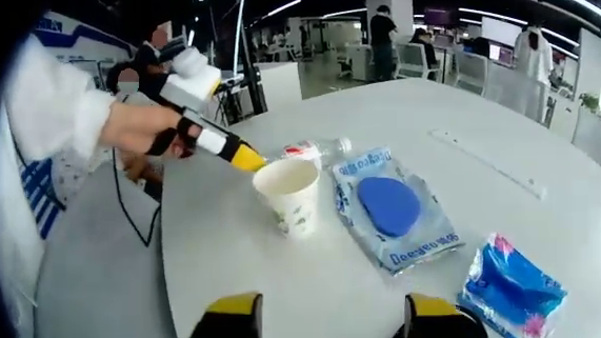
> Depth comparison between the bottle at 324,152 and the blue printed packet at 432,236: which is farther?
The bottle.
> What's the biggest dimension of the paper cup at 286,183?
0.092 metres.
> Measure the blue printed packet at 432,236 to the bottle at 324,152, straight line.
0.205 metres.
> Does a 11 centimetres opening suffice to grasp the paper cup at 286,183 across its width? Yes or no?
Yes.
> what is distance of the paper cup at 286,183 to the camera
0.266 metres.
